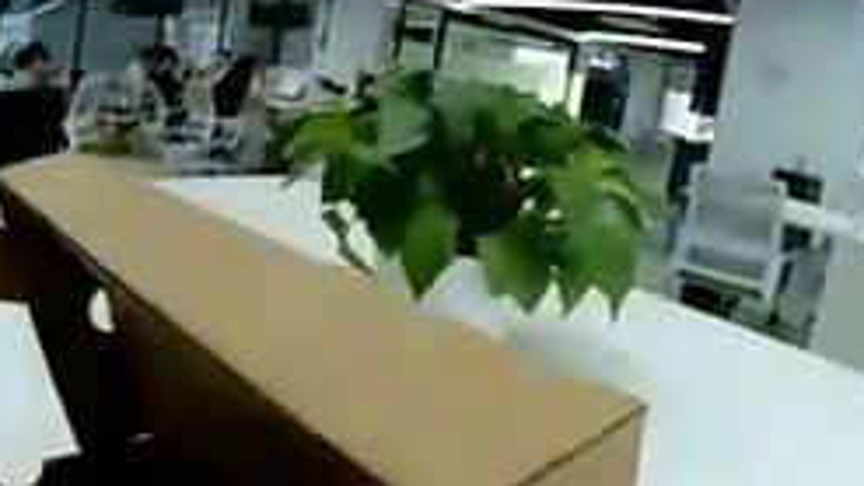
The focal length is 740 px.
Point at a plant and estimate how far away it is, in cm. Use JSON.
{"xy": [456, 169], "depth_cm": 62.0}
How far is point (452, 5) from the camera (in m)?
5.62
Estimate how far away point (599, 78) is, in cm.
556.6
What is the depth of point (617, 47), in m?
5.50
